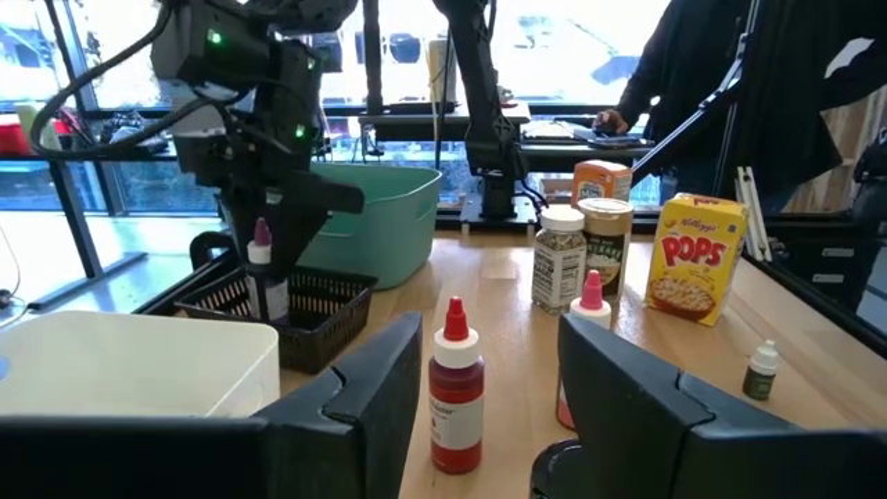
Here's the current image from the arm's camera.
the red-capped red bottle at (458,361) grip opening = 1.3in
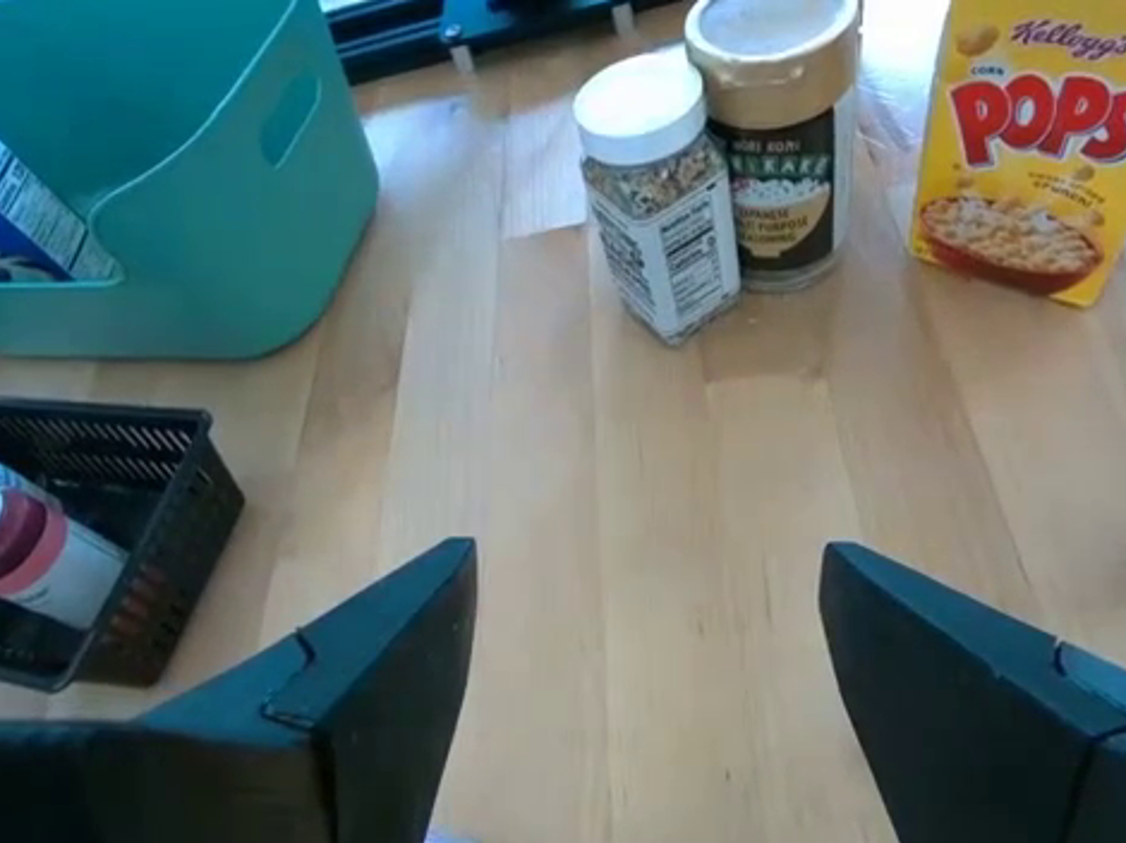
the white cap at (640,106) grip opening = 1.6in
